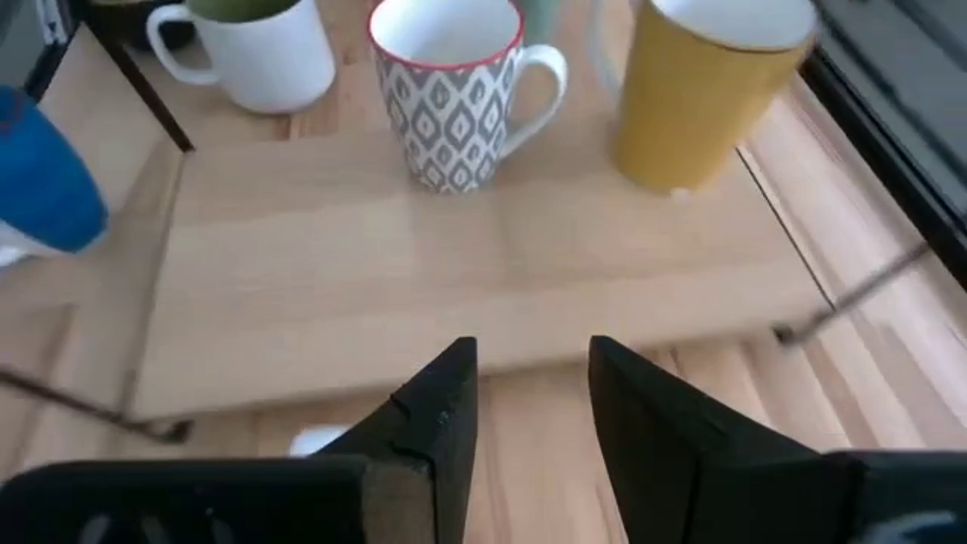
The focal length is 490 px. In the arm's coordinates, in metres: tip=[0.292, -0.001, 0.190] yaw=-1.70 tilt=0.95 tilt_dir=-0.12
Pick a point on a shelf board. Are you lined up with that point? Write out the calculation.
Shelf board: at (452, 259)
Spot straight below the gripper: (512, 505)
Gap right in the image ~ -0.037 m
Gap up in the image ~ 0.134 m
Image right, in the arm's axes = (cos(yaw), sin(yaw)) = (cos(-1.70), sin(-1.70)) = (-0.129, -0.992)
Image up, in the arm's axes = (-sin(yaw), cos(yaw)) = (0.992, -0.129)
Move = gap right * image right + gap up * image up = -0.037 * (-0.129, -0.992) + 0.134 * (0.992, -0.129) = (0.138, 0.019) m
New position = tip + move = (0.292, -0.001) + (0.138, 0.019) = (0.430, 0.018) m
Distance to move = sqrt(0.138**2 + 0.019**2) = 0.139 m
Lined up (within 0.02 m)? 0.139 >= 0.02, so no
